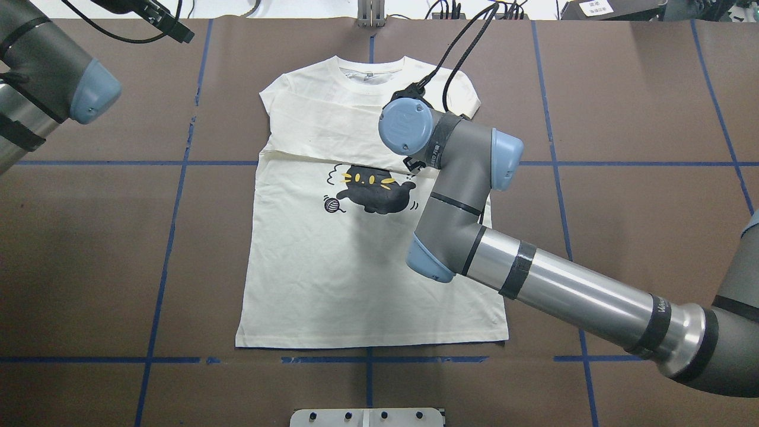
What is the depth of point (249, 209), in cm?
86.0
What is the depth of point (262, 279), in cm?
80.3
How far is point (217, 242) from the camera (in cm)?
83.0
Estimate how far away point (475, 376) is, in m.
0.751
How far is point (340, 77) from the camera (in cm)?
96.8
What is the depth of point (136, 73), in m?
0.976
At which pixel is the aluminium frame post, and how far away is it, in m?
(370, 13), 0.991 m
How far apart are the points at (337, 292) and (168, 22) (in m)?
0.528
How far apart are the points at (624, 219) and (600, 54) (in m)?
0.431
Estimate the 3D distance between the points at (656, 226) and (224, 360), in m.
0.892
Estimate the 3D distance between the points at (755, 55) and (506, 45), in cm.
61.5
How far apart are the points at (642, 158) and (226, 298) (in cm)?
92.1
